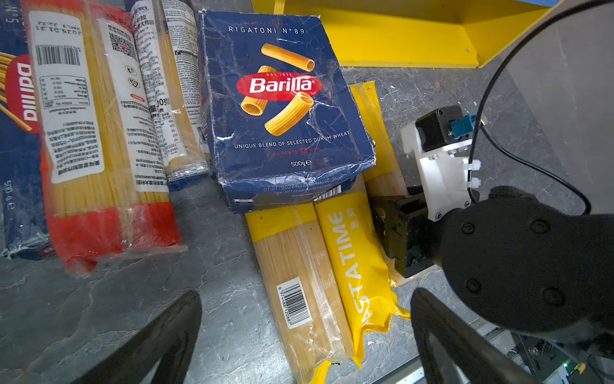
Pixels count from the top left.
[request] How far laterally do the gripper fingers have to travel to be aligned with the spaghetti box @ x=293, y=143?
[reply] Left by 1.0 cm.
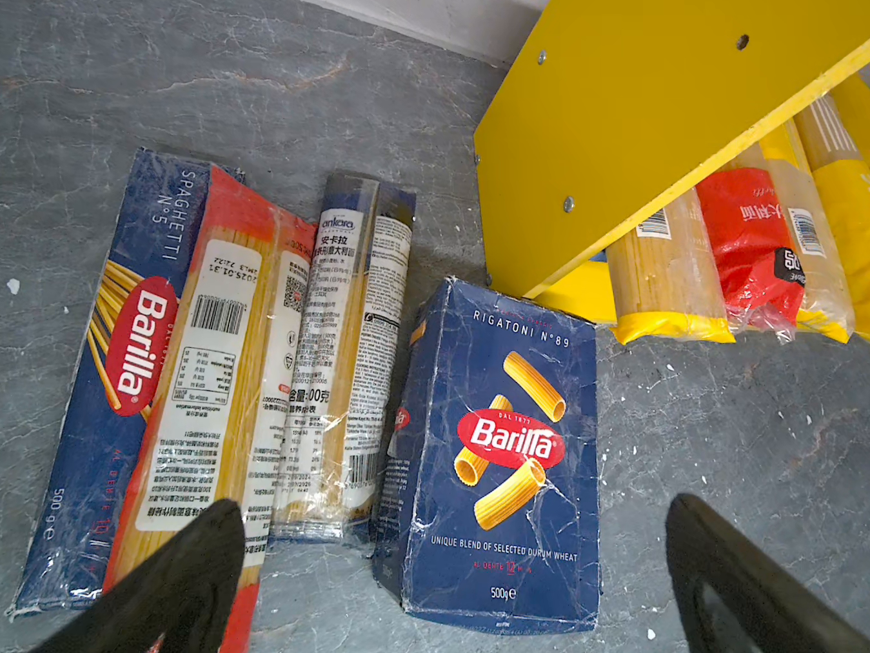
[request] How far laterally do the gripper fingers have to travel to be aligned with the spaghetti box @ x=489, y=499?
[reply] Right by 2.2 cm.
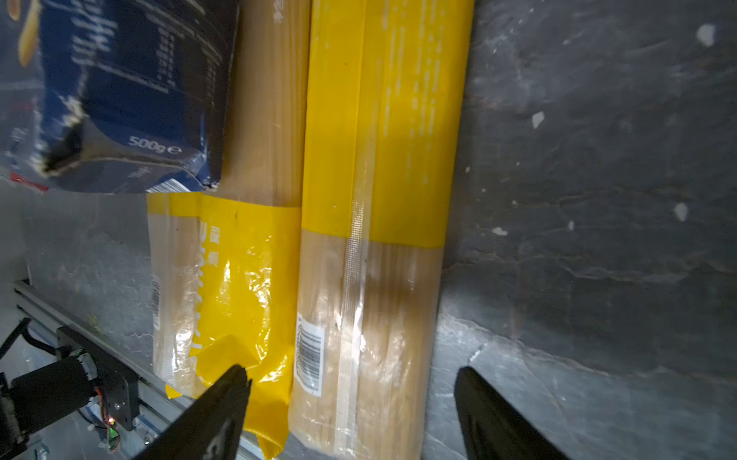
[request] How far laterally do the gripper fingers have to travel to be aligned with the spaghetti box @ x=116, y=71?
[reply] Left by 8.2 cm.
